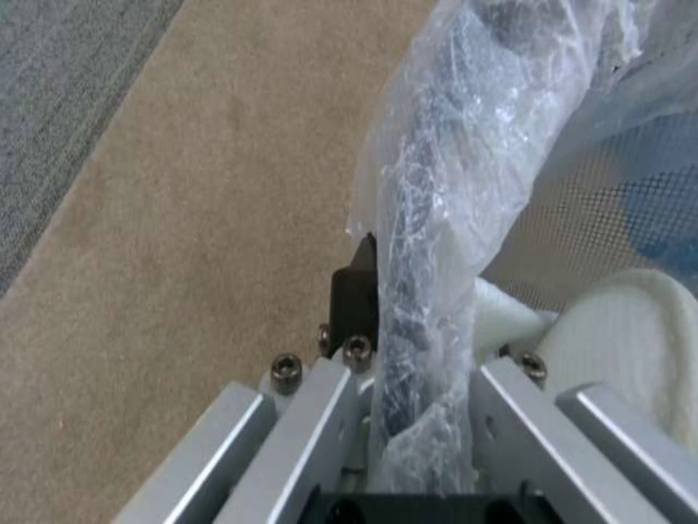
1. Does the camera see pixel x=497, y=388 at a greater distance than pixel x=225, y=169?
no
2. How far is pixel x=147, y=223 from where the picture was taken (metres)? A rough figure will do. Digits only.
0.45
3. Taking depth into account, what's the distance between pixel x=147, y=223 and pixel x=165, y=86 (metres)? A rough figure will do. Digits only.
0.18
